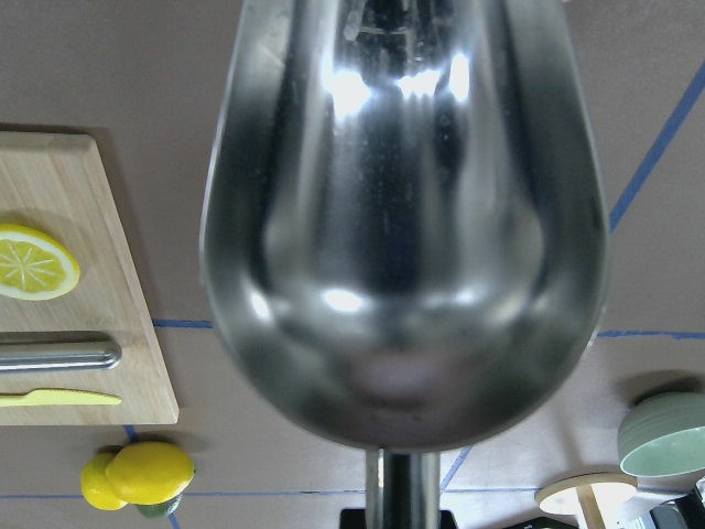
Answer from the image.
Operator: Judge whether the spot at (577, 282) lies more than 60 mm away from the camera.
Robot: Yes
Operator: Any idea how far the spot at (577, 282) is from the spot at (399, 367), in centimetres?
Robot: Estimated: 4.8 cm.
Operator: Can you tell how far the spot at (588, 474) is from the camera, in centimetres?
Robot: Somewhere near 73.6 cm.
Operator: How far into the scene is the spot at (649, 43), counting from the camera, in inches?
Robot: The camera is 10.5 in from the spot at (649, 43).
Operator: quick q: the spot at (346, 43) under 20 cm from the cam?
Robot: Yes
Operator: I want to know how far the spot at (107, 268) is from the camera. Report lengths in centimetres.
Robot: About 34.4 cm from the camera.
